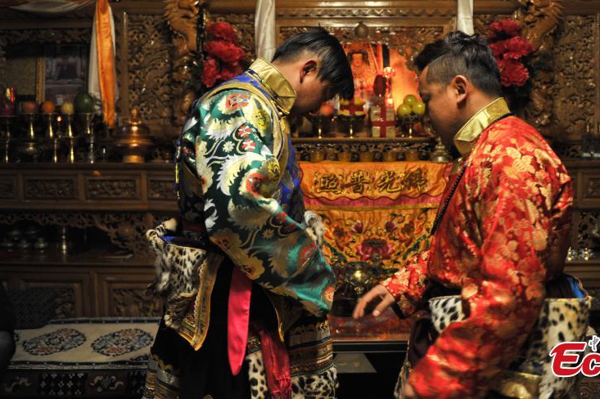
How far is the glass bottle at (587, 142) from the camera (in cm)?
443.4
